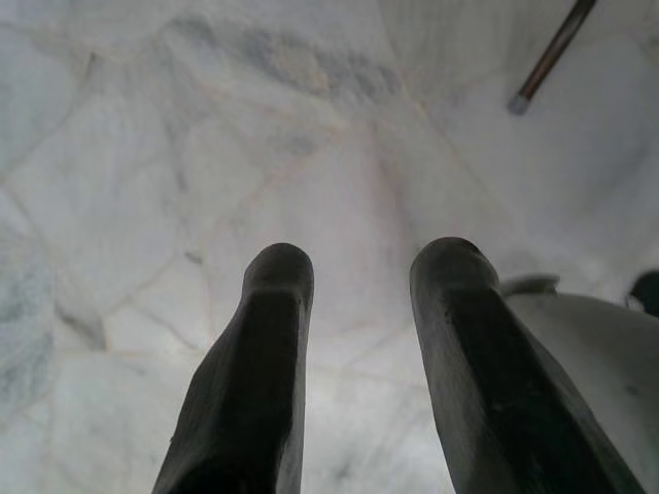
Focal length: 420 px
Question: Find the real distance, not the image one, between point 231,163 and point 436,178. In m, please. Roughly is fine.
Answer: around 0.32 metres

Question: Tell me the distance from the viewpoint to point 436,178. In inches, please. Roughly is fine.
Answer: around 24 inches

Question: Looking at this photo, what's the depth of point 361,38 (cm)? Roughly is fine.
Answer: around 62 centimetres

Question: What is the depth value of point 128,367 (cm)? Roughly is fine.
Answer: around 70 centimetres

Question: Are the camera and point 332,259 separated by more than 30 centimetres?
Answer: yes

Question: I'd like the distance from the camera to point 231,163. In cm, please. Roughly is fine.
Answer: around 65 centimetres

